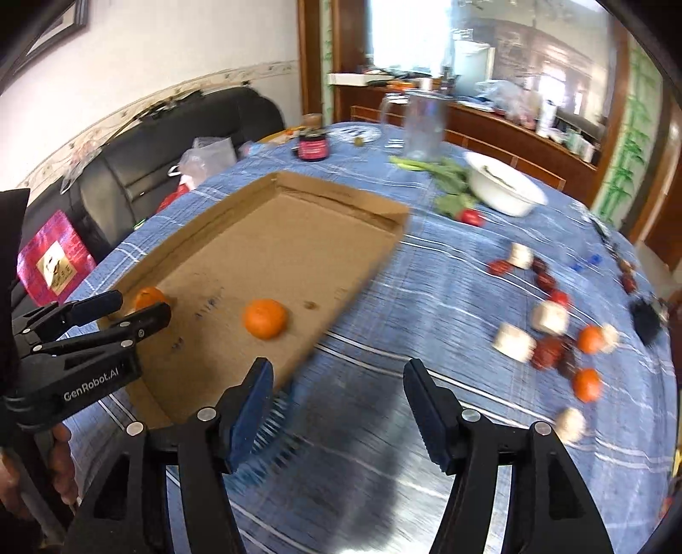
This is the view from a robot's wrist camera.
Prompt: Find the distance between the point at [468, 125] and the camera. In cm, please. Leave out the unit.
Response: 70.9

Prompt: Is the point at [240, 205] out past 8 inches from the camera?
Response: yes

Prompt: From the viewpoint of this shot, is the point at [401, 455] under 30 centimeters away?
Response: yes

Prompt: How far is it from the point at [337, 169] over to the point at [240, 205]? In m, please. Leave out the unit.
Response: 0.187

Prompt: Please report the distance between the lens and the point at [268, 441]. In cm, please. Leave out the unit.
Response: 15.6

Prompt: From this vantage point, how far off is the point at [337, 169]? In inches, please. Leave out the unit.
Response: 16.1

